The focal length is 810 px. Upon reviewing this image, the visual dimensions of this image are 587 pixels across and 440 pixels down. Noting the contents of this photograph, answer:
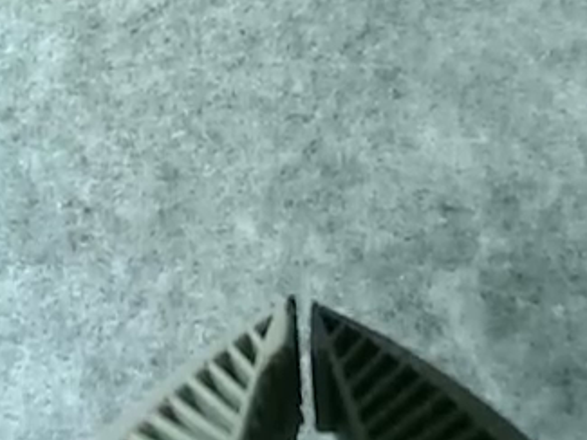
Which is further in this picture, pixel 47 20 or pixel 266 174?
pixel 47 20

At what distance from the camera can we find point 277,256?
177 mm

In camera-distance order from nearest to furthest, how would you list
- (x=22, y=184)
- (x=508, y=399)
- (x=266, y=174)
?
(x=508, y=399), (x=266, y=174), (x=22, y=184)

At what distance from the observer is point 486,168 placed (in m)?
0.164

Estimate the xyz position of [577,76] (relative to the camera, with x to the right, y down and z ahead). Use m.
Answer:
(0.058, -0.029, 0.161)

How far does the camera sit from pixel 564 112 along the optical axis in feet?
0.526

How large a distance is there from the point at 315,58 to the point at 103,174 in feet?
0.185

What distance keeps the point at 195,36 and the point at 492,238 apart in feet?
0.277

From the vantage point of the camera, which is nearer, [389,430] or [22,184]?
[389,430]

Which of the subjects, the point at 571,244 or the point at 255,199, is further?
the point at 255,199

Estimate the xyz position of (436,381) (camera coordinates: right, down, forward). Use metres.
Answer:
(0.019, 0.022, 0.108)

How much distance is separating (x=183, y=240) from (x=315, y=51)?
0.169 feet

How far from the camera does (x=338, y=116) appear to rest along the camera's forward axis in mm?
177

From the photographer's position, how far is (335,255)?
0.564 ft

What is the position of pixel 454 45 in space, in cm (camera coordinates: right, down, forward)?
(3.4, -3.7, 17.1)

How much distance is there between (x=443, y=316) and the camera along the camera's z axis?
0.530ft

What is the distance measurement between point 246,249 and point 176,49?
52 millimetres

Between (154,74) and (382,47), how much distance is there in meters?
0.055

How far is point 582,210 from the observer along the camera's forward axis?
0.511 feet

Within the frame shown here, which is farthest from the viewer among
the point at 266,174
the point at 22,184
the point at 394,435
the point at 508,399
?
the point at 22,184

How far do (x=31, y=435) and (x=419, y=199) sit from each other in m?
0.102

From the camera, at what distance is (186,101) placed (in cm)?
19.1

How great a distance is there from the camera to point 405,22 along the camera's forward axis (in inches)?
6.93
